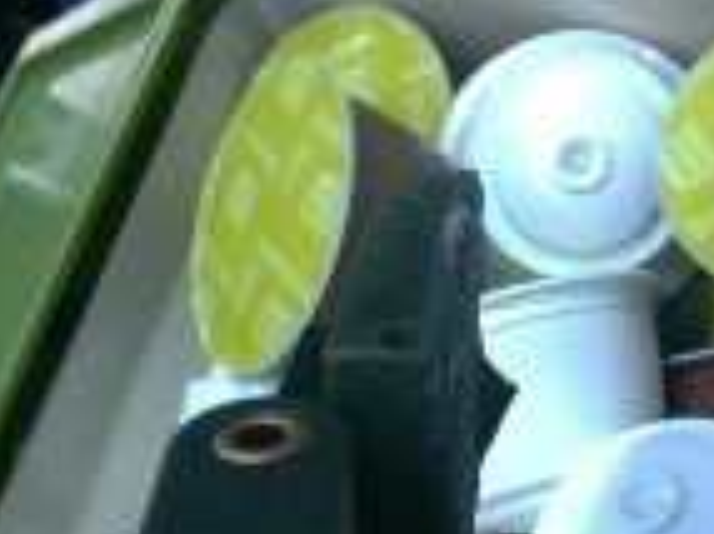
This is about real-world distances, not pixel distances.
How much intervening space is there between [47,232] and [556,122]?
0.126m

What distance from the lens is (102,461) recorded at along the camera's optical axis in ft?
0.714

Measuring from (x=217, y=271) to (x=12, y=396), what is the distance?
0.148 feet

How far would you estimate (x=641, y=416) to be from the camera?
0.521 ft

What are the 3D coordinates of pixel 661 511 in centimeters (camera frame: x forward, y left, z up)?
(13.3, -3.9, -3.1)

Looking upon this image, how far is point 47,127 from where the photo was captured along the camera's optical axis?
281mm

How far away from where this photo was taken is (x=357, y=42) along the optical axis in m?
0.206

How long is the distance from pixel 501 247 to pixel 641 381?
0.030 meters

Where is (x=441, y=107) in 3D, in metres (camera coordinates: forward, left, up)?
(0.187, -0.015, 0.028)

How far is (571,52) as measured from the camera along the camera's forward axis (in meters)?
0.172

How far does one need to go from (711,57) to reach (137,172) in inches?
4.53

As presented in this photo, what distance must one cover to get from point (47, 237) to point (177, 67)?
4.9 cm

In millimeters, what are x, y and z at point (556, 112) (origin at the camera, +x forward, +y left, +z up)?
(167, -32, 24)

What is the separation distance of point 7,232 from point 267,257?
11.7 cm

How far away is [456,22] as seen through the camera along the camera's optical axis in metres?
0.198

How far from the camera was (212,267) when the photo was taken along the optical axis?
0.195 m

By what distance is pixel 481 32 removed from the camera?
0.198m

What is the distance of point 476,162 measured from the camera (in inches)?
6.80
